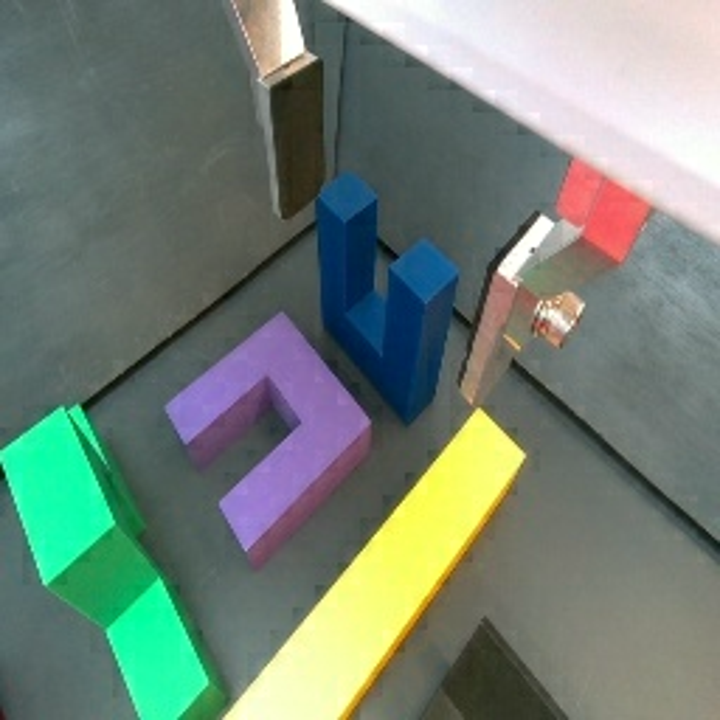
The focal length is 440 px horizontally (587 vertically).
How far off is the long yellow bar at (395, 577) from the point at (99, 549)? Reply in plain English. It's about 5.7 inches.
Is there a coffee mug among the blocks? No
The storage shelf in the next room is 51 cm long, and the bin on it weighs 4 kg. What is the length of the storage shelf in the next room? 51 cm
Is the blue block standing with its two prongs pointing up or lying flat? Standing with prongs up
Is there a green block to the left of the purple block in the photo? Yes
